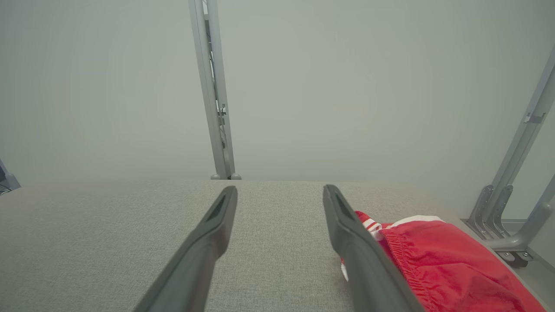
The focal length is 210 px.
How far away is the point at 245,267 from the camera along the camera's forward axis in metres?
0.277

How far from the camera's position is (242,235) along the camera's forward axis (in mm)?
329

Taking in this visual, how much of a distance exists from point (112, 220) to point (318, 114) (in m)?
0.582

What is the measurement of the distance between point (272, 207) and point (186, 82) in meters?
0.502

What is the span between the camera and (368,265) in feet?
0.211

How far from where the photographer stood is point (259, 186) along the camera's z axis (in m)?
0.490

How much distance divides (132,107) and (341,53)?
690 mm

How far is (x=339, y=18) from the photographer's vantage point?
564 mm

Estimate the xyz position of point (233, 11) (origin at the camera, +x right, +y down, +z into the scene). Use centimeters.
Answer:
(-11.4, -40.3, 58.2)

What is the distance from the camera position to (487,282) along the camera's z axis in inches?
7.41

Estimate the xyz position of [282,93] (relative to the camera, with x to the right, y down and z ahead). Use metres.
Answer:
(0.024, -0.193, 0.662)

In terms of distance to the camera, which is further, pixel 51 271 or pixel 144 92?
pixel 144 92

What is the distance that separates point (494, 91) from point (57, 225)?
1114mm

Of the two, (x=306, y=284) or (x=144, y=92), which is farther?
(x=144, y=92)

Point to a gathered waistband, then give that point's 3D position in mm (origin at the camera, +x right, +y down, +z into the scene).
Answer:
(401, 255), at (138, 109, 226)

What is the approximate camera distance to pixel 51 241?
1.107ft

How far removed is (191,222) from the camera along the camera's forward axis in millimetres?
363

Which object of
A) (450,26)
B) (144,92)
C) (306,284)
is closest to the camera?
(306,284)
